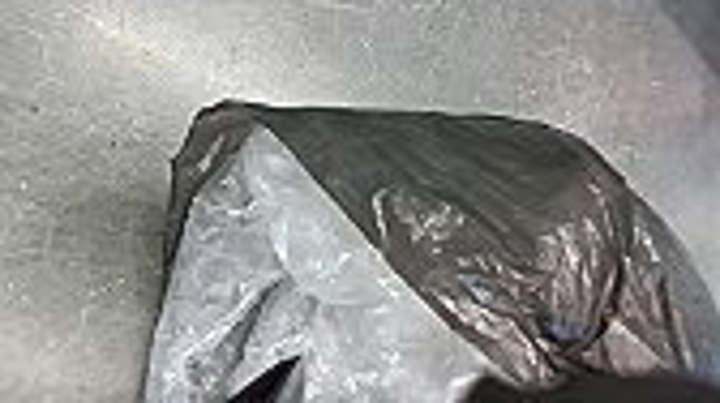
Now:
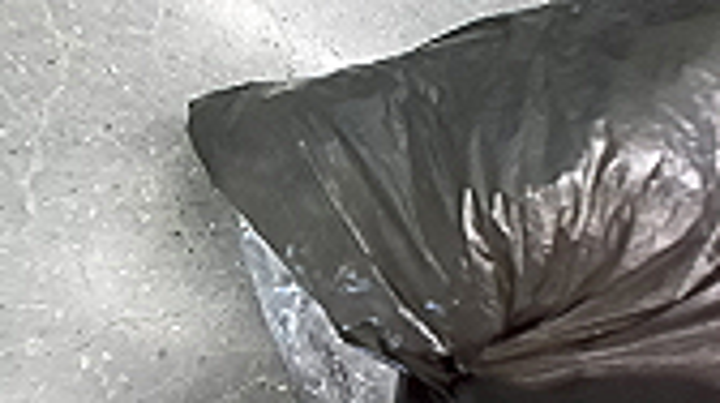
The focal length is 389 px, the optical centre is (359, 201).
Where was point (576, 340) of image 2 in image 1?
out of view
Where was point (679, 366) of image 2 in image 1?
out of view
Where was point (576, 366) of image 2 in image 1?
out of view
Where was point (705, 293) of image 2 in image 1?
out of view
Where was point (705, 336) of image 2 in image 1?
out of view
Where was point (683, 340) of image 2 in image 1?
out of view
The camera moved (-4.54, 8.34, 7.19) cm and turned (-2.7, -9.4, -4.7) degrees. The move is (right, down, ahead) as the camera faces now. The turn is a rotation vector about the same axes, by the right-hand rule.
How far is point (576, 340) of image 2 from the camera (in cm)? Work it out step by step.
Match in image 1: out of view, so can't triangulate
Estimated depth ~ 12.4 cm
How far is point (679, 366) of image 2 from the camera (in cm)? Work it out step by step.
Match in image 1: out of view, so can't triangulate
Estimated depth ~ 12.0 cm
